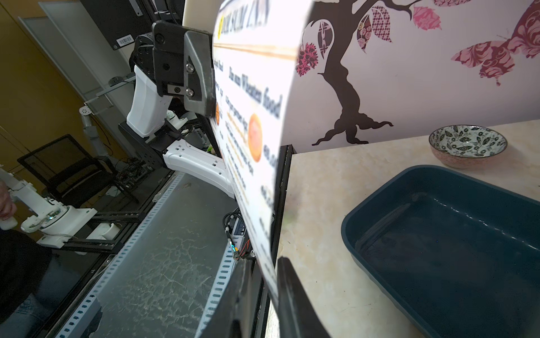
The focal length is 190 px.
### How far is the dark blue rectangular plastic tray seen at x=441, y=236 laterally from where the fingertips are? Give it in metres. Round it.
right 0.31 m

### Looking down the gripper's axis, how far ahead of the tips is the dark blue rectangular plastic tray seen at x=441, y=236? Give it in metres. Round it.
0.18 m

